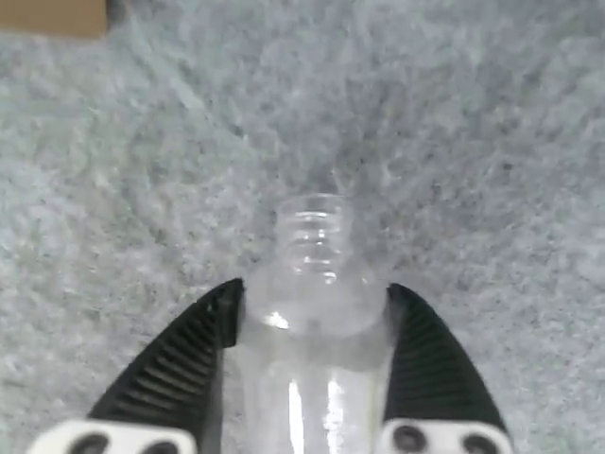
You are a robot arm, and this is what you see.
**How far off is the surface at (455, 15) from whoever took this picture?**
About 11.2cm.

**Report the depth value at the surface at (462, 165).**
12.2cm, roughly.

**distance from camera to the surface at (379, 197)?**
That's 12.5cm.

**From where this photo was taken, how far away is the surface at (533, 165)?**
I'd estimate 12.0cm.

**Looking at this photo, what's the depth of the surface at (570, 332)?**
About 13.6cm from the camera.

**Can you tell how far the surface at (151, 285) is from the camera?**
The depth is 13.2cm.

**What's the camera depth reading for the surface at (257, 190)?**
12.5cm from the camera.

